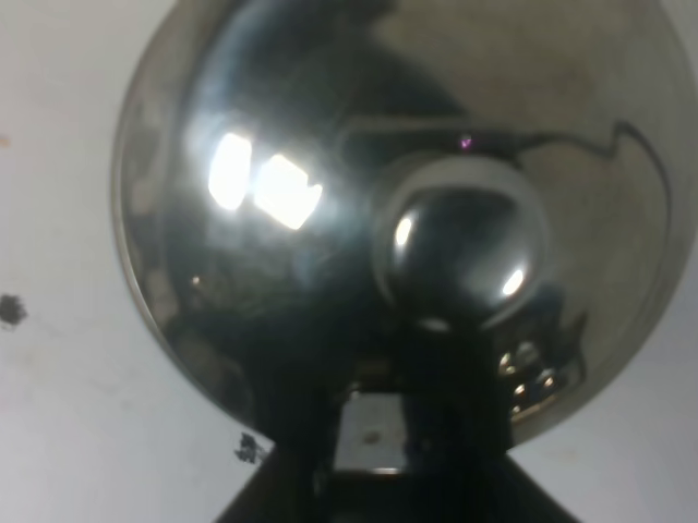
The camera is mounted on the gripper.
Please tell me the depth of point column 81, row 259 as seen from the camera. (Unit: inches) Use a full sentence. From the lens, point column 81, row 259 is about 8.4 inches away.
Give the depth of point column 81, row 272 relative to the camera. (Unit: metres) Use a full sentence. Measured from the camera, point column 81, row 272 is 0.212 metres away.
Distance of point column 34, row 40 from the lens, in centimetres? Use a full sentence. The camera sees point column 34, row 40 at a depth of 21.3 centimetres.
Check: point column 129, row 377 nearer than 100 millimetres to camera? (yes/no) no
